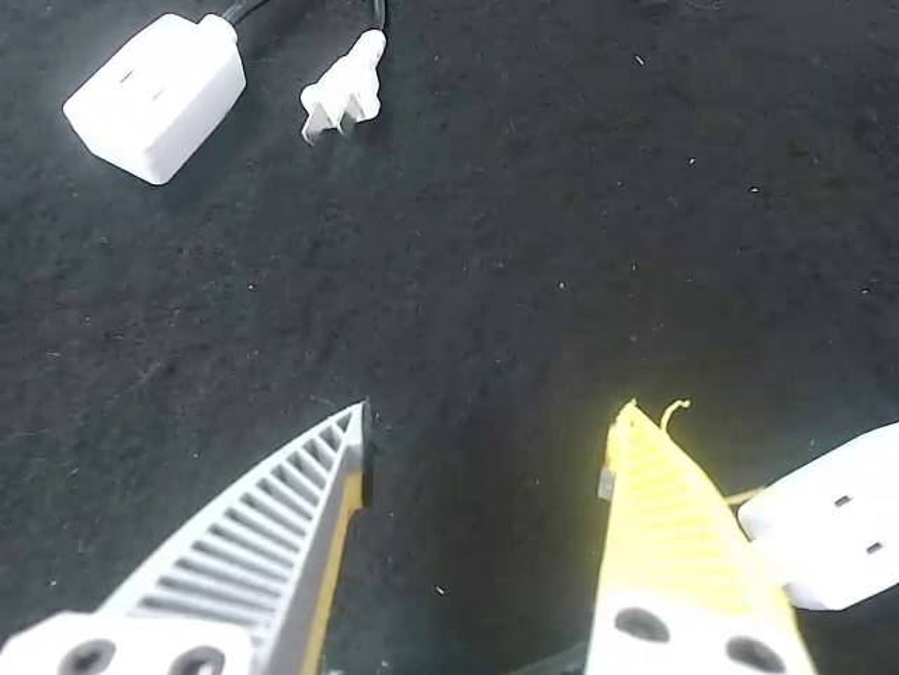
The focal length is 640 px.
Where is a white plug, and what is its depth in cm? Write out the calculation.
Pixel: (148, 108)
Opposite edges: (102, 156), (231, 27)
Span in the image = sqrt((231 - 102)**2 + (156 - 27)**2) = 182 px
True span ~ 5.6 cm
Depth = focal length * true span / span in the image = 640 * 5.6 / 182 = 19.7 cm
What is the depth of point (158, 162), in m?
0.189
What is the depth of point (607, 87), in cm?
23.0
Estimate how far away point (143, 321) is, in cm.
18.1
